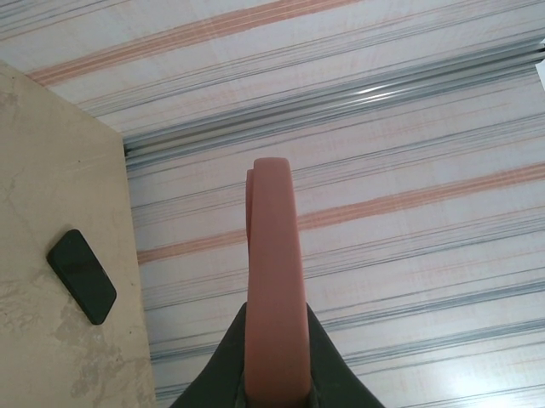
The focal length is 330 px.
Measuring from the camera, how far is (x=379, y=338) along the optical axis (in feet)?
2.24

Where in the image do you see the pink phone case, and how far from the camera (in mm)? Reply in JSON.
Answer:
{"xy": [277, 280], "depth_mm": 75}

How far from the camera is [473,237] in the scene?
692 millimetres

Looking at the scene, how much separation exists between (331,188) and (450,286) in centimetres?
31.8

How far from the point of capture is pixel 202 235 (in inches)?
29.82

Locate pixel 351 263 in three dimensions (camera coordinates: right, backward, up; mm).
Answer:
(176, -712, -133)

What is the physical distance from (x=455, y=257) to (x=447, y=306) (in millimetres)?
103

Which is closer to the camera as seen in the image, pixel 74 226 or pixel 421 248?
pixel 74 226

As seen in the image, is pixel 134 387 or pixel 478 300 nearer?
pixel 134 387

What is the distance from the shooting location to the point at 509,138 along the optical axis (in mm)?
713

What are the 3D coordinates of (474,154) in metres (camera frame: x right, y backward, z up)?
(0.448, -0.717, 0.104)

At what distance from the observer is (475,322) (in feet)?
2.19

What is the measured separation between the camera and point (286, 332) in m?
0.07

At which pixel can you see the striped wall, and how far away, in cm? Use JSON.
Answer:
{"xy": [383, 127], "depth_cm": 74.8}

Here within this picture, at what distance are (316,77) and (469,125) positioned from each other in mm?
362

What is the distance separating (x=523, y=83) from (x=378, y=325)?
62.0 centimetres

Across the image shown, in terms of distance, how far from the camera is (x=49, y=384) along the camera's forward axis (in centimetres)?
41.8

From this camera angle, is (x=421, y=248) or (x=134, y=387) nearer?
(x=134, y=387)

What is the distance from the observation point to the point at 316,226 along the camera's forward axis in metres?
0.73
